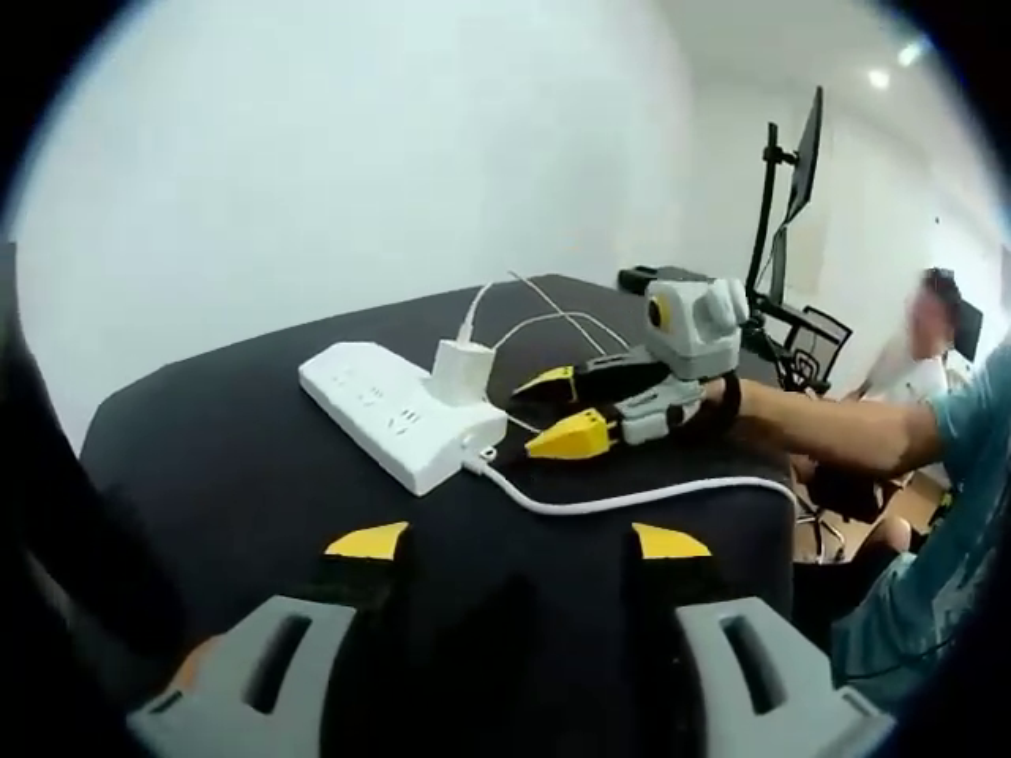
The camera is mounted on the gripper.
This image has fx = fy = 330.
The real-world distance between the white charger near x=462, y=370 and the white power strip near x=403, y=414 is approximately 5.7 cm.
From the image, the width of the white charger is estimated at 4.5 cm.
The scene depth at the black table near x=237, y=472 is 19.4 cm.
